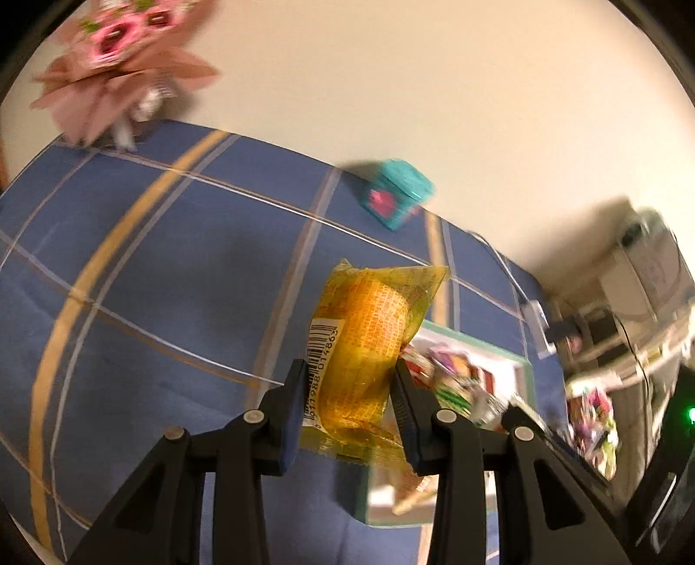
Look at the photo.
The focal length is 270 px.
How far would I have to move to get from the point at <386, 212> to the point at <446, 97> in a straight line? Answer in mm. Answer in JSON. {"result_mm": 227}
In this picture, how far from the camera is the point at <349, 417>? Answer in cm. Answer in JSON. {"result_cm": 9.7}
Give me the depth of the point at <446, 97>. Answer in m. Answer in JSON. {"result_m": 0.315}
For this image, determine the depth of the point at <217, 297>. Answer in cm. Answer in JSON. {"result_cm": 25.2}
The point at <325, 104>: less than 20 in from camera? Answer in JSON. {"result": true}
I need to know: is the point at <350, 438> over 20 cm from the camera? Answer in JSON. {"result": false}
